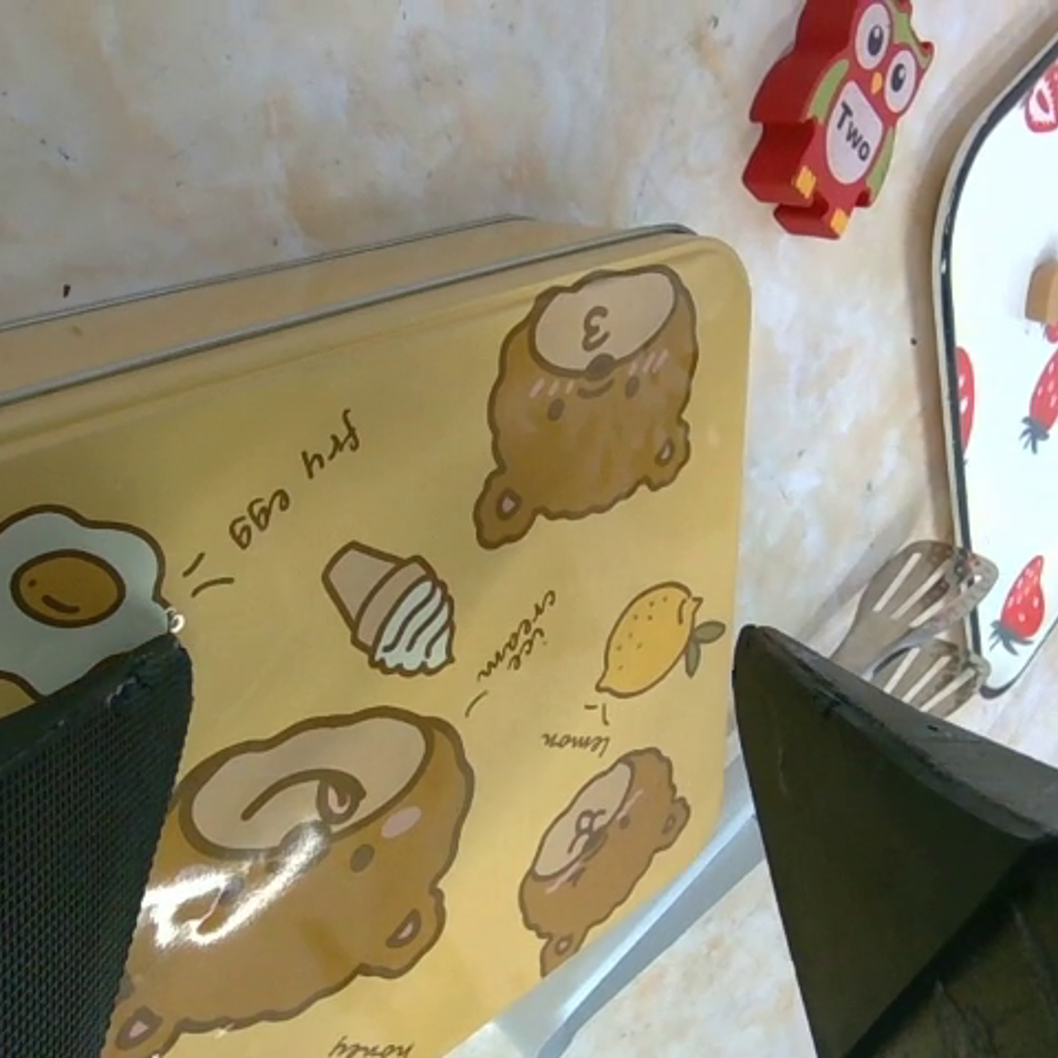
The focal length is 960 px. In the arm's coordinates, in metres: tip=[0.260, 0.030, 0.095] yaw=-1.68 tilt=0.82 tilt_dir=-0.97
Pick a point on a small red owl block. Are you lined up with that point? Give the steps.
Small red owl block: at (840, 89)
Where the gripper would land, going straight down: (362, 595)
Gap right in the image ~ 0.196 m
Gap up in the image ~ 0.092 m
Image right, in the arm's axes = (cos(yaw), sin(yaw)) = (cos(-1.68), sin(-1.68)) = (-0.109, -0.994)
Image up, in the arm's axes = (-sin(yaw), cos(yaw)) = (0.994, -0.109)
Move = gap right * image right + gap up * image up = 0.196 * (-0.109, -0.994) + 0.092 * (0.994, -0.109) = (0.070, -0.205) m
Goal = tip + move = (0.260, 0.030) + (0.070, -0.205) = (0.330, -0.175) m
Length of the move = sqrt(0.070**2 + (-0.205)**2) = 0.217 m
Lined up (within 0.02 m)? 0.217 >= 0.02, so no
